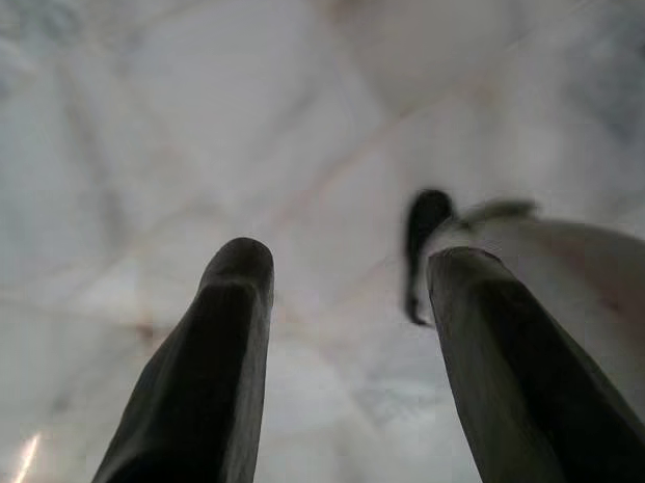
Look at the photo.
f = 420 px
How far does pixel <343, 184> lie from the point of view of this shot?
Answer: 24.5 inches
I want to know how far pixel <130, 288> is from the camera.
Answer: 26.2 inches
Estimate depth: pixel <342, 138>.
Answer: 24.2 inches
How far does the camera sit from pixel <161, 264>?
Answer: 25.8 inches
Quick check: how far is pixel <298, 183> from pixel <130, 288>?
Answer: 12.4 inches
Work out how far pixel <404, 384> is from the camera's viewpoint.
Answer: 25.8 inches
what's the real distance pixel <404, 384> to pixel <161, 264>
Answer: 16.6 inches
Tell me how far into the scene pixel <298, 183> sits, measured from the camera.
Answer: 24.7 inches
